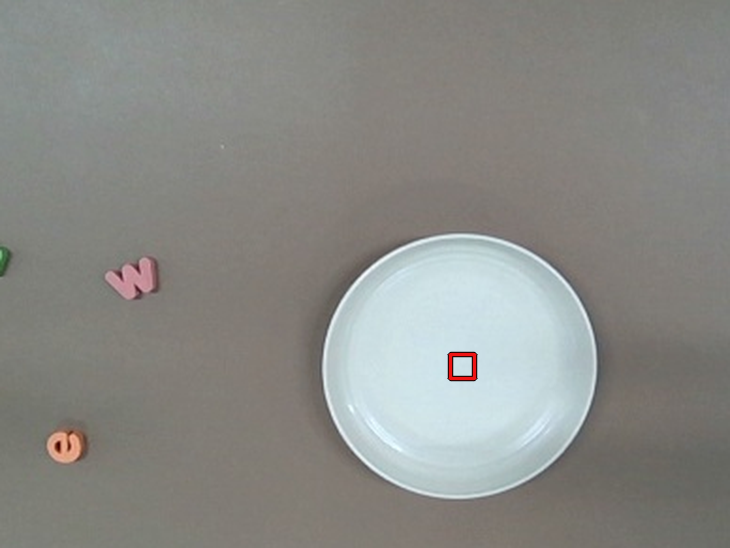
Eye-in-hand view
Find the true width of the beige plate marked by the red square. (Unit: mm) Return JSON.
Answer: {"result_mm": 200}
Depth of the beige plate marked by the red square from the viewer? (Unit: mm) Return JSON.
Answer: {"result_mm": 547}
